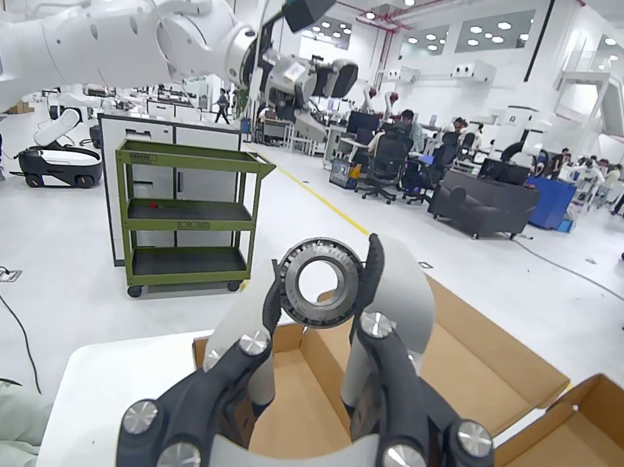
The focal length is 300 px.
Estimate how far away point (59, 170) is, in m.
2.683
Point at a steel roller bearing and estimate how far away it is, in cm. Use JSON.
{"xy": [333, 311], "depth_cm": 12.1}
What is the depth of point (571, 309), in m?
2.079
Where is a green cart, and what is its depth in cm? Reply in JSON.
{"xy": [149, 265], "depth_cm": 162.0}
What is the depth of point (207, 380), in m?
0.075
